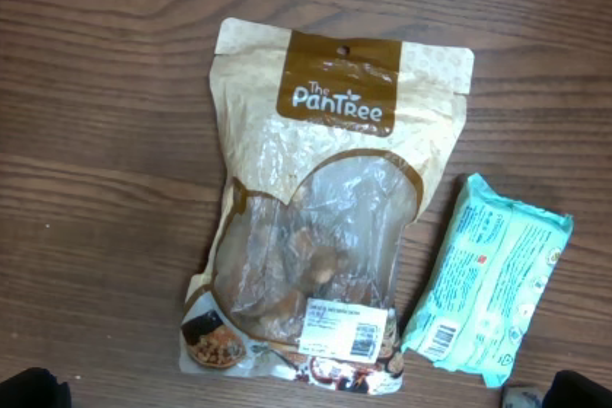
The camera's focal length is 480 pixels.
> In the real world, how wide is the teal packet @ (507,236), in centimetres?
7.1
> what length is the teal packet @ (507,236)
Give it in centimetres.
11.7
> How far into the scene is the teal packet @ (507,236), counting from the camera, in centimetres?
29.2
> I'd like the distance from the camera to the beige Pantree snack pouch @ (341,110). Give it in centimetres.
28.0
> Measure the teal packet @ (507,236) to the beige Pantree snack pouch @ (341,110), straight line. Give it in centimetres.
12.9
